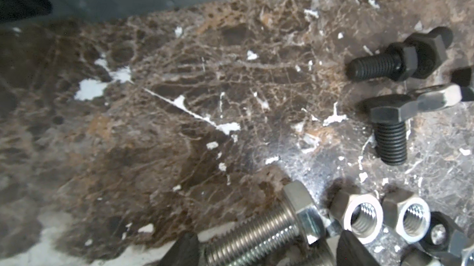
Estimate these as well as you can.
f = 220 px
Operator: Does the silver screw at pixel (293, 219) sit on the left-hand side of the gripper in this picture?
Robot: no
